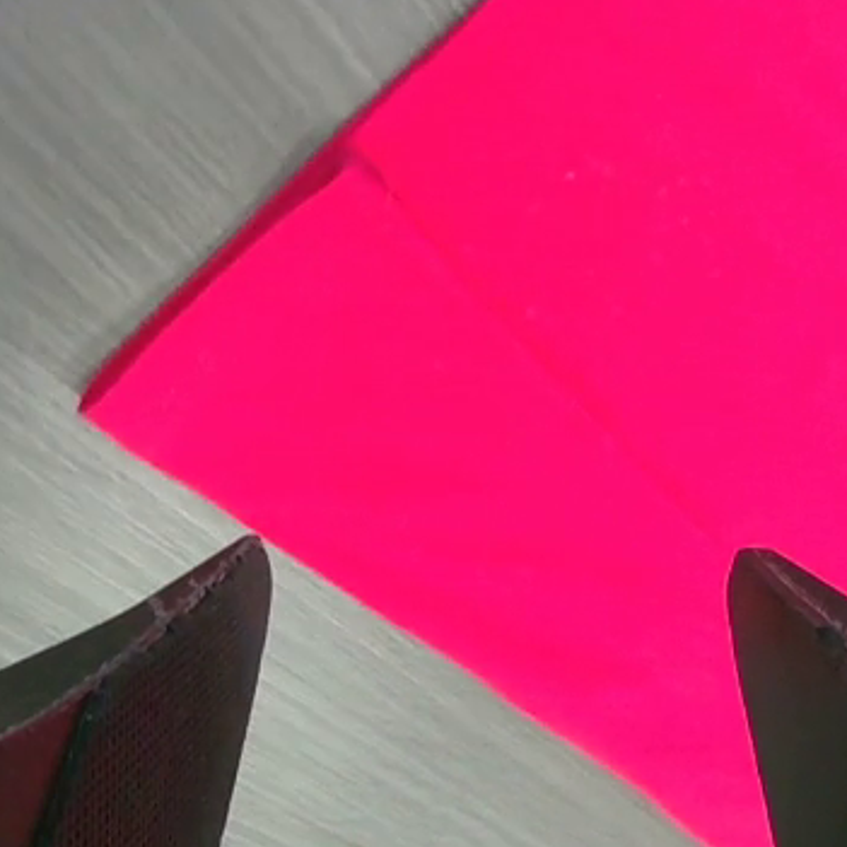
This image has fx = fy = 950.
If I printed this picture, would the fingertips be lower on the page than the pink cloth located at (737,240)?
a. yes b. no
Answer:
a
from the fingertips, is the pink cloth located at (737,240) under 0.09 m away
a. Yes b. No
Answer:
b
